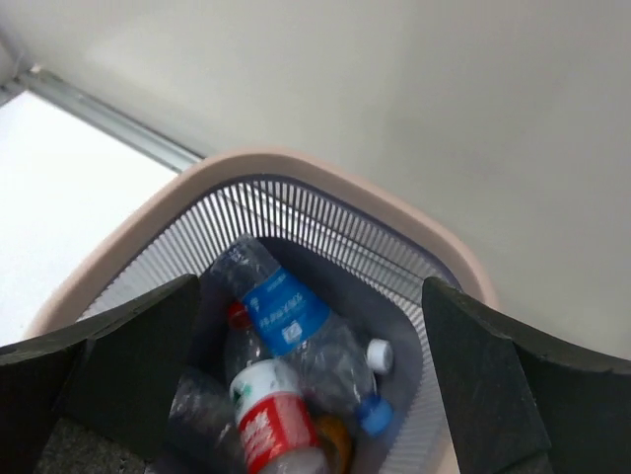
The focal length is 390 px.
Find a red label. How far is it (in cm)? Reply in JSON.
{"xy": [277, 427], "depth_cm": 32.3}
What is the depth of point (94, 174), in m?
0.65
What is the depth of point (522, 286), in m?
0.50
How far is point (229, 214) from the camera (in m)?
0.33
